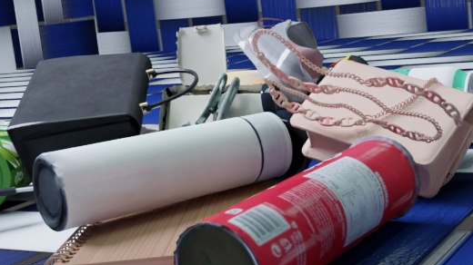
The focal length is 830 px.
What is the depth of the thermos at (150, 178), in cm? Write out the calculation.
Opposite edges: (34, 195), (302, 144)
True size parallel to the image plane ≈ 24.3 cm
Apparent size = √((302 − 34)² + (195 − 144)²) = 273 px
Distance = focal length × true size / apparent size = 830 × 24.3 / 273 = 73.9 cm
